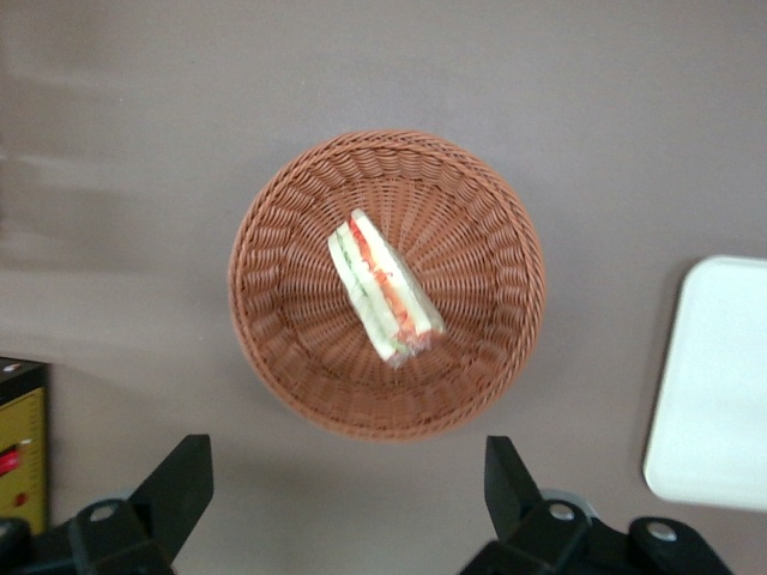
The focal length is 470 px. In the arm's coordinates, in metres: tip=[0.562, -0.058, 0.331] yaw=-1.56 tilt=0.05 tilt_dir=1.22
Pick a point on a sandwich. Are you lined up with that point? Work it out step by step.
Sandwich: pixel (384, 289)
Going straight down, the gripper lands at: (383, 320)
Error right in the image ≈ 0.000 m
Error up in the image ≈ 0.023 m
Image right, in the arm's axes = (cos(yaw), sin(yaw)) = (cos(-1.56), sin(-1.56)) = (0.011, -1.000)
Image up, in the arm's axes = (-sin(yaw), cos(yaw)) = (1.000, 0.011)
Move = error right · image right + error up · image up = 0.000 · (0.011, -1.000) + 0.023 · (1.000, 0.011) = (0.023, 0.000) m
Goal = tip + move = (0.562, -0.058) + (0.023, 0.000) = (0.585, -0.058) m
Distance to move = √(0.023² + 0.000²) = 0.023 m
Lined up (within 0.02 m)? 0.023 ≥ 0.02, so no
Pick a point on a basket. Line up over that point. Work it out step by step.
Basket: pixel (270, 325)
Going straight down, the gripper lands at: (383, 320)
Error right in the image ≈ -0.120 m
Error up in the image ≈ -0.024 m
Image right, in the arm's axes = (cos(yaw), sin(yaw)) = (cos(-1.56), sin(-1.56)) = (0.011, -1.000)
Image up, in the arm's axes = (-sin(yaw), cos(yaw)) = (1.000, 0.011)
Move = error right · image right + error up · image up = -0.120 · (0.011, -1.000) + (-0.024) · (1.000, 0.011) = (-0.025, 0.120) m
Goal = tip + move = (0.562, -0.058) + (-0.025, 0.120) = (0.537, 0.062) m
Distance to move = √((-0.025)² + 0.120²) = 0.123 m
Lined up before moving (within 0.02 m)? 0.123 ≥ 0.02, so no
